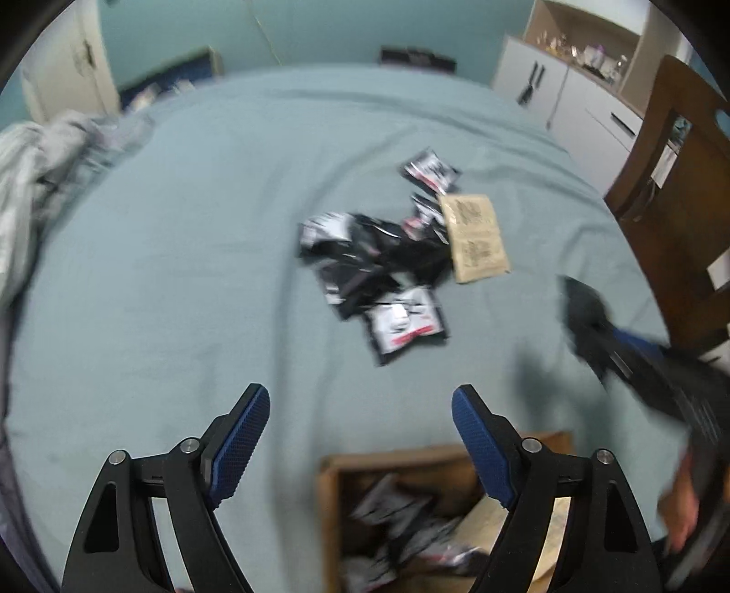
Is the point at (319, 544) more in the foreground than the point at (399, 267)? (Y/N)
Y

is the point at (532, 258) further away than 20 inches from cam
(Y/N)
N

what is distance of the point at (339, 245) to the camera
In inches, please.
10.0 inches

